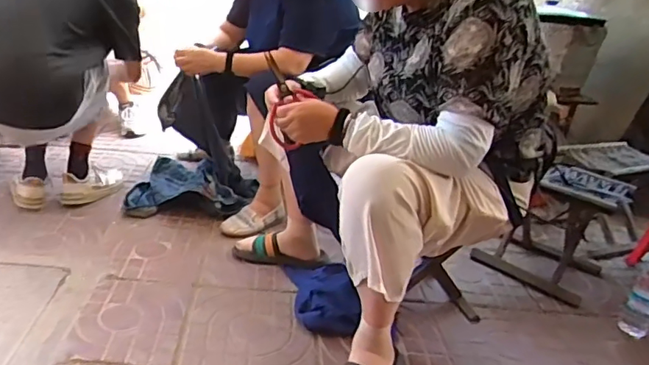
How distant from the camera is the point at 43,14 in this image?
4.233 feet

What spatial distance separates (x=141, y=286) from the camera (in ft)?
4.454

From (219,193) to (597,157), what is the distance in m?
1.187

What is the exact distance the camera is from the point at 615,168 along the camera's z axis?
1.640 meters

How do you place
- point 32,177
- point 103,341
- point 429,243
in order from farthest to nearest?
point 32,177, point 103,341, point 429,243

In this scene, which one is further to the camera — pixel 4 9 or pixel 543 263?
pixel 543 263

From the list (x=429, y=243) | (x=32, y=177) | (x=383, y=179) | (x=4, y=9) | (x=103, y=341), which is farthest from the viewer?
(x=32, y=177)

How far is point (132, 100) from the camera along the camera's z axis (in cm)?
233.2

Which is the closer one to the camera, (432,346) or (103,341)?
(103,341)

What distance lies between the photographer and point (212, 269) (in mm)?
1466

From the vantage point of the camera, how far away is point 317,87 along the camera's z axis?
116.3 cm

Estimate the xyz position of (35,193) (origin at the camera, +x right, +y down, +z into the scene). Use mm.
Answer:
(-931, 34, 1619)

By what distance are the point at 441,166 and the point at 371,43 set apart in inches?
15.05

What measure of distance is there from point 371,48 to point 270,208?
0.705 meters

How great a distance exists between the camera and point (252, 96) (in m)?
1.538

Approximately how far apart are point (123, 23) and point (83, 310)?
33.84 inches

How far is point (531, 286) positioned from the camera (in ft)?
5.020

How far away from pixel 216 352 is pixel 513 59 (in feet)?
2.823

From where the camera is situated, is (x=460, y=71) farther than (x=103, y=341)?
No

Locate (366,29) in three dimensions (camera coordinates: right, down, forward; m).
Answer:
(0.092, -0.347, 1.218)

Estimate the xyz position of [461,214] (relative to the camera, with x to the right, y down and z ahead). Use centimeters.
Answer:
(25.3, 6.0, 101.6)

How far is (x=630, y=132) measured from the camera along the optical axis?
193.3 centimetres

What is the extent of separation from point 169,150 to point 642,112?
5.697 feet
